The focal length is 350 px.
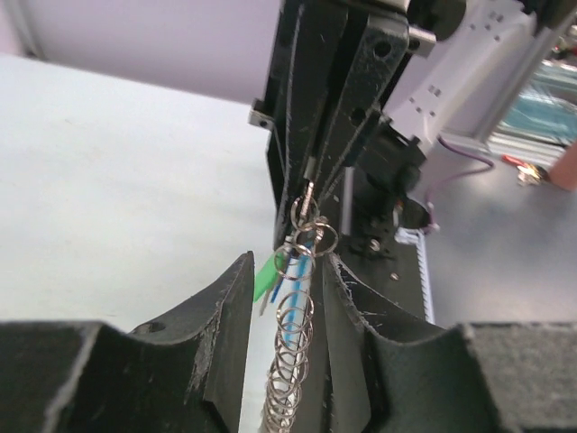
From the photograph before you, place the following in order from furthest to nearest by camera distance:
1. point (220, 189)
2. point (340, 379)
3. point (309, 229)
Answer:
1. point (220, 189)
2. point (309, 229)
3. point (340, 379)

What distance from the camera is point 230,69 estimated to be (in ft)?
2.513

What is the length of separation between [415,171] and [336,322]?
405 millimetres

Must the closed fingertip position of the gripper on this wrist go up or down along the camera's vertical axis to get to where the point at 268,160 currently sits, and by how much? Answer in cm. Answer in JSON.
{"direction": "up", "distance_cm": 5.7}

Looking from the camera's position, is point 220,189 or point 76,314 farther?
point 220,189

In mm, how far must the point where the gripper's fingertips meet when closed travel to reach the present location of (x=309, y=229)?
38

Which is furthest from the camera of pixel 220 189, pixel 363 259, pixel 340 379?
pixel 220 189

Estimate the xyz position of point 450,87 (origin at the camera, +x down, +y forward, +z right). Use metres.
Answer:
(-0.165, 0.441, 0.200)

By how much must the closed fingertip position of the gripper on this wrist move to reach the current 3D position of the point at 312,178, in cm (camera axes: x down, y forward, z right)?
(-3.9, 3.7, 1.3)

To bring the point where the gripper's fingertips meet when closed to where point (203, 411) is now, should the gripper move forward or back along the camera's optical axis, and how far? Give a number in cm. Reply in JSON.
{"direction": "back", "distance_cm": 7.8}

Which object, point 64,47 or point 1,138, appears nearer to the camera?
point 1,138

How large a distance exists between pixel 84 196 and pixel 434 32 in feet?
1.612

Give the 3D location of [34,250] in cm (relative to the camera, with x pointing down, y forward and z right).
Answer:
(3.9, 44.1, -32.5)

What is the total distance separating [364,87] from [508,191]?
635 mm

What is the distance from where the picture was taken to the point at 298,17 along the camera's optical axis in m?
0.162

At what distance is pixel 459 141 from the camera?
772mm

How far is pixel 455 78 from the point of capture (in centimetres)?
43.8

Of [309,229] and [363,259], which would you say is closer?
[309,229]

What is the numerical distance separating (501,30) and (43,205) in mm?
637

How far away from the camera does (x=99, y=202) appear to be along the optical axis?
19.98 inches

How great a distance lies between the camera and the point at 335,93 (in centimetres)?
17.7

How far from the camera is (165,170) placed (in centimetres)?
57.2

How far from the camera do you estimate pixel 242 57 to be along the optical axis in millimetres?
743

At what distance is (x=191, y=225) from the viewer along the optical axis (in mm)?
506

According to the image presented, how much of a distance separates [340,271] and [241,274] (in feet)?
0.109

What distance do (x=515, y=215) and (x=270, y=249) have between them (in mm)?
456

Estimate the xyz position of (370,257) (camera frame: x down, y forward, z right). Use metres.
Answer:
(0.056, 0.512, 0.115)
